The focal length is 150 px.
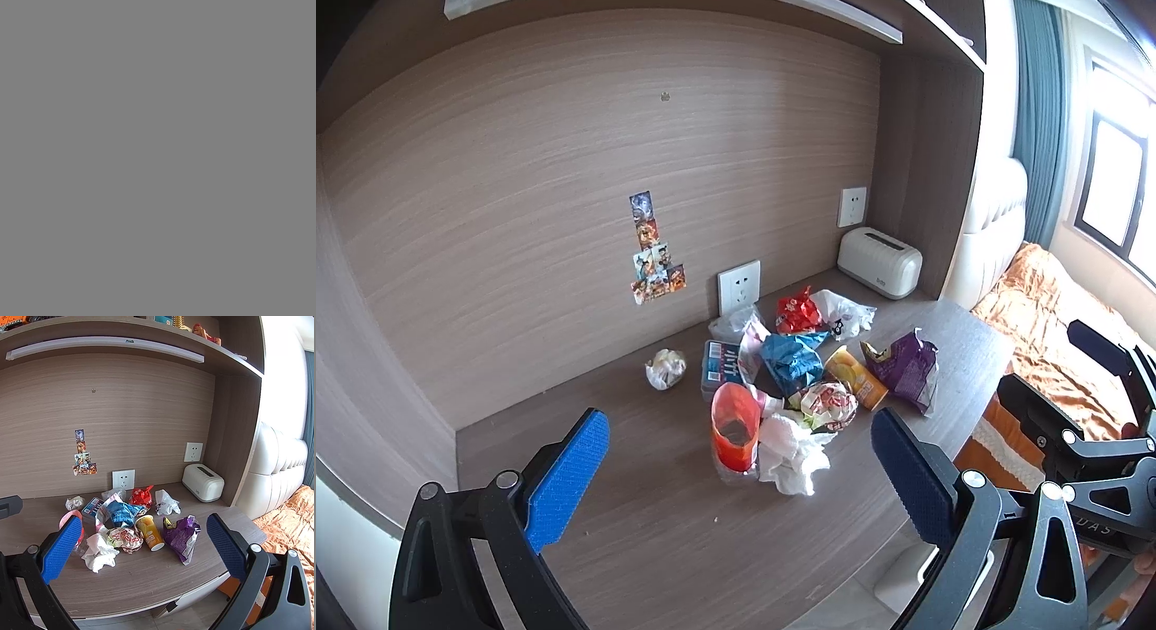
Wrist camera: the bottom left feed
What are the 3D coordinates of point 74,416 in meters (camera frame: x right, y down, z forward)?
(-0.250, -0.177, 0.401)

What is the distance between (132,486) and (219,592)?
1.079 meters

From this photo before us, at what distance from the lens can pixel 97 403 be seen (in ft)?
1.359

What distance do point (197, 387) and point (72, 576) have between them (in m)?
0.718

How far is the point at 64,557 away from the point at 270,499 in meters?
1.070

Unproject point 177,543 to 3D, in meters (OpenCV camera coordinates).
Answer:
(0.054, 0.176, 0.355)

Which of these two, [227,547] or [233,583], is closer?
[227,547]

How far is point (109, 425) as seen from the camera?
1.518ft

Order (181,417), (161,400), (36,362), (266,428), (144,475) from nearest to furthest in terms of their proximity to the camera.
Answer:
(36,362)
(161,400)
(181,417)
(144,475)
(266,428)

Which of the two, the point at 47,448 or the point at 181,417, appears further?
the point at 181,417

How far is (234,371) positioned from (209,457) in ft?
1.256

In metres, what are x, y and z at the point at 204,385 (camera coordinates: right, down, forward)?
(0.197, -0.349, 0.526)

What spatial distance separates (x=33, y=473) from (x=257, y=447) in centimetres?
96.6

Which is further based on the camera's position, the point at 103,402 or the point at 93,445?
the point at 93,445

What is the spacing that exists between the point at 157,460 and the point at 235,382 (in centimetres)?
44.3

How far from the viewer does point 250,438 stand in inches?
17.58

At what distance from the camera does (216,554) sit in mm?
359

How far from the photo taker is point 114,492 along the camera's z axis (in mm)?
491

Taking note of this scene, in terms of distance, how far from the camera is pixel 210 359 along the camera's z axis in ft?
1.112

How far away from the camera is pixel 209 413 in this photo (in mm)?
593

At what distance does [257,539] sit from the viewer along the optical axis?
40.3 centimetres

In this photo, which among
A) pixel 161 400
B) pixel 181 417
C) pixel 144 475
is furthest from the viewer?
pixel 144 475

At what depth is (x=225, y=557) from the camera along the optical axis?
0.084 metres
